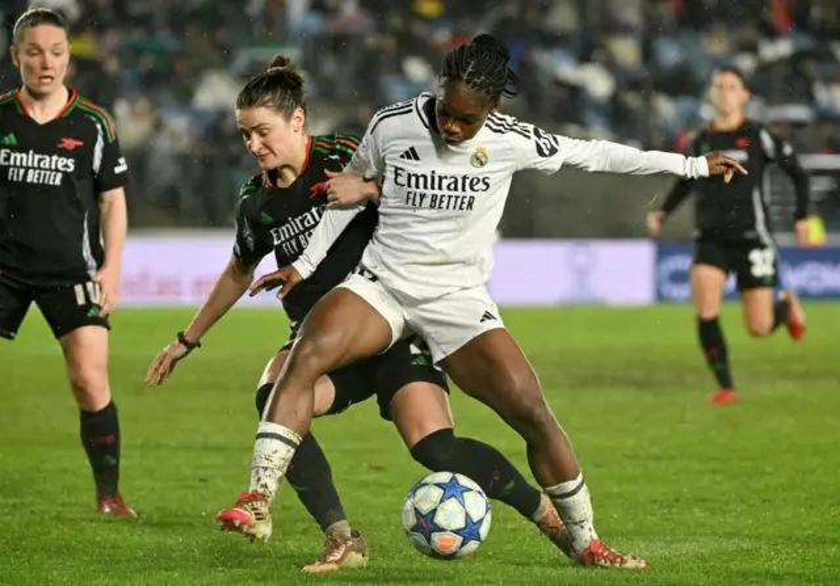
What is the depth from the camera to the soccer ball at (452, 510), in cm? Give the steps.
Edge pixels: (401, 515), (491, 515)
Physical span parallel to the image plane ≈ 30.2 cm
Apparent span = 491 − 401 = 90 px
Focal length ≈ 3280 px
Distance = focal length × physical span ÷ apparent span = 3280 × 30.2 ÷ 90 = 1100.6 cm
